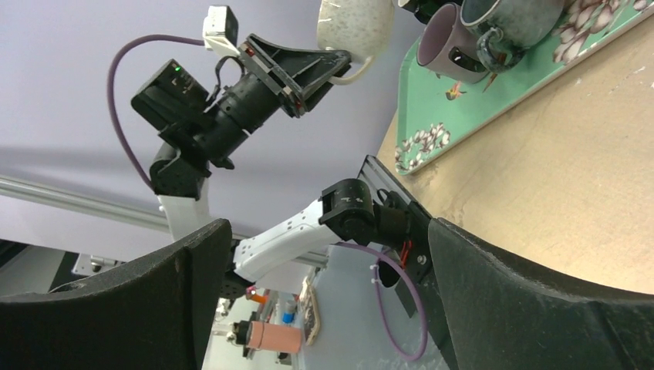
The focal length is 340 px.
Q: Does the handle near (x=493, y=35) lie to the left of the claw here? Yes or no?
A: no
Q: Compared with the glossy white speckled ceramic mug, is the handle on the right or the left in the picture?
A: right
